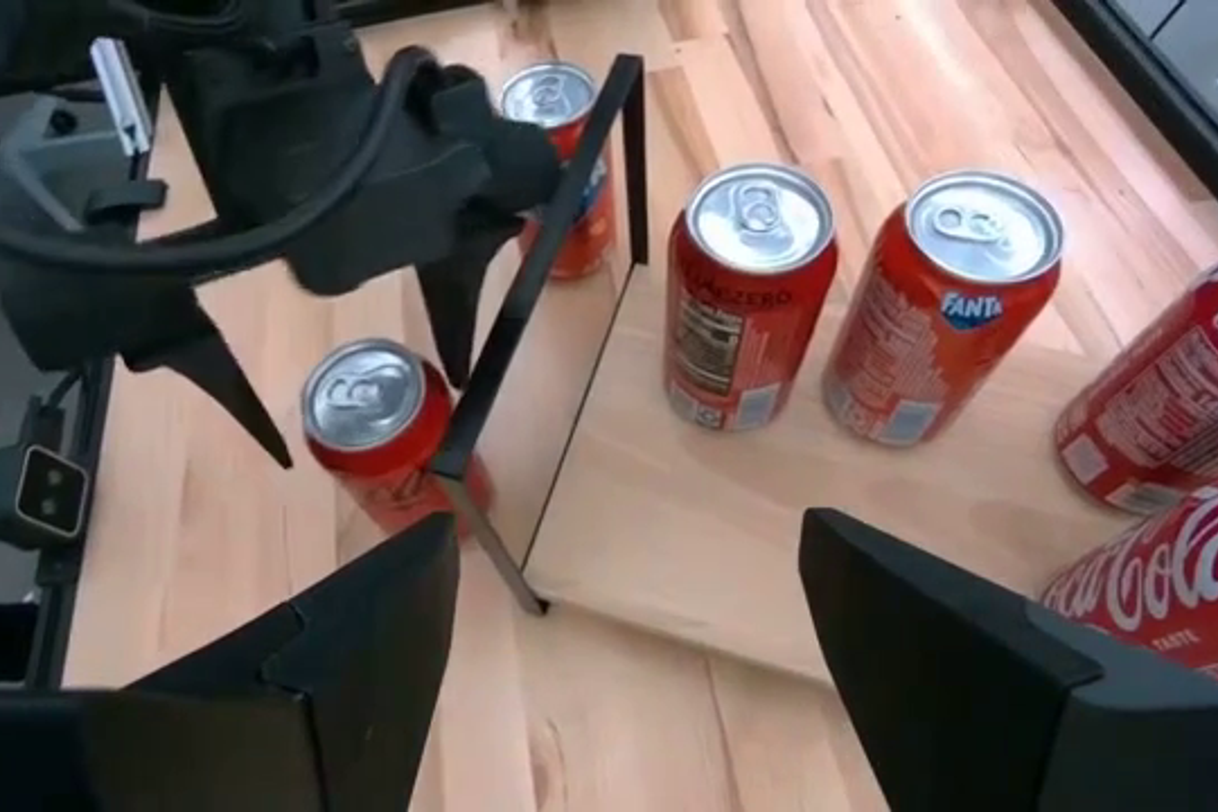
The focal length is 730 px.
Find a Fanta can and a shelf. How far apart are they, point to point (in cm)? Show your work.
Fanta can: pixel (937, 305), depth ≈ 27.4 cm
Shelf: pixel (643, 519), depth ≈ 35.0 cm
Gap across the image ≈ 13.8 cm
Depth gap = 35.0 − 27.4 = 7.6 cm
Distance = √(gap across the image² + depth gap²) = √(13.8² + 7.6²) = 15.8 cm
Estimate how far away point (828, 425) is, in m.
0.367
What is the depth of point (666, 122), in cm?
53.9
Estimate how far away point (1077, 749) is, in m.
0.055
